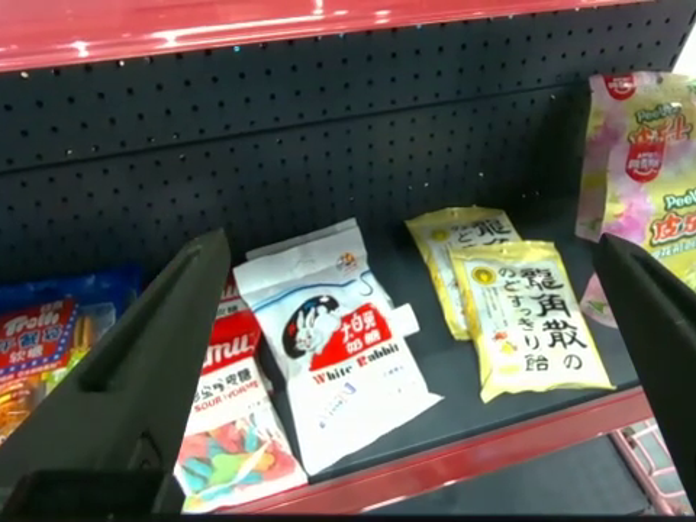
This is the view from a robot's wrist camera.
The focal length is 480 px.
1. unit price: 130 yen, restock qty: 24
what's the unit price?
130 yen
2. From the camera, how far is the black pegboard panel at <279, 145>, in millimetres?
502 millimeters
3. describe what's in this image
Several bags of candy sit on a dark store shelf with a perforated back panel, with black gripper fingers reaching in from both sides.
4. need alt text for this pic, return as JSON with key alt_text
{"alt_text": "Robot gripper in front of a store shelf stocked with bagged candies"}
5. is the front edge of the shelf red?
yes, it's red
